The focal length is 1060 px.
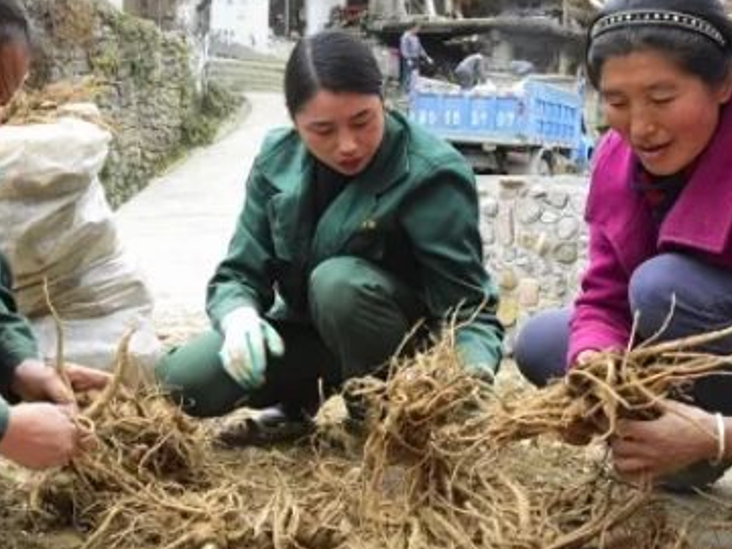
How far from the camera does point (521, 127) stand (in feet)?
36.9

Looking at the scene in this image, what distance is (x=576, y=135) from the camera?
1255 cm

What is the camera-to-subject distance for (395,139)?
2.32 meters

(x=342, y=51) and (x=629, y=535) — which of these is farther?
(x=342, y=51)

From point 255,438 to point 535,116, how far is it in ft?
30.5

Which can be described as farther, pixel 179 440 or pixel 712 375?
pixel 179 440

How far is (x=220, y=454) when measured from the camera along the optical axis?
2.39m

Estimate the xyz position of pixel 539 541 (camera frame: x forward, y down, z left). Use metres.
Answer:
(1.65, 0.41, -0.26)

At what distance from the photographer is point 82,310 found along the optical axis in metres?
2.76

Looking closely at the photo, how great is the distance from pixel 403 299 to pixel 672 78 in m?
0.88

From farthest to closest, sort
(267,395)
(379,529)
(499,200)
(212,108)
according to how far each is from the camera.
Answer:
(212,108), (499,200), (267,395), (379,529)

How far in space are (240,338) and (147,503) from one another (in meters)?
0.45

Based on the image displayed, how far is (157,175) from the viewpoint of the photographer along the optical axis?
1137 cm

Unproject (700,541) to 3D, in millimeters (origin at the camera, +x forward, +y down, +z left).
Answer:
(1883, 460, -572)

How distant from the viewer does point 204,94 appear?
43.3 ft

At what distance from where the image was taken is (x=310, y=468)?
228 cm

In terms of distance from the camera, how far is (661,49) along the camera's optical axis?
64.3 inches

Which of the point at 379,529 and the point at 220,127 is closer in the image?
the point at 379,529

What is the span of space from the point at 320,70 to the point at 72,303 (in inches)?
41.1

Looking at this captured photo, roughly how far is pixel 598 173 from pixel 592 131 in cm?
1298

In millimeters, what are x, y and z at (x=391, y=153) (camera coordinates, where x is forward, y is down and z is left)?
(2308, -261, -53)

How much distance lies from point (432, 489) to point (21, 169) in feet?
4.44

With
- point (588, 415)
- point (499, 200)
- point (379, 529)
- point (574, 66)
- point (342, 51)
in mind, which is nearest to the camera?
point (588, 415)
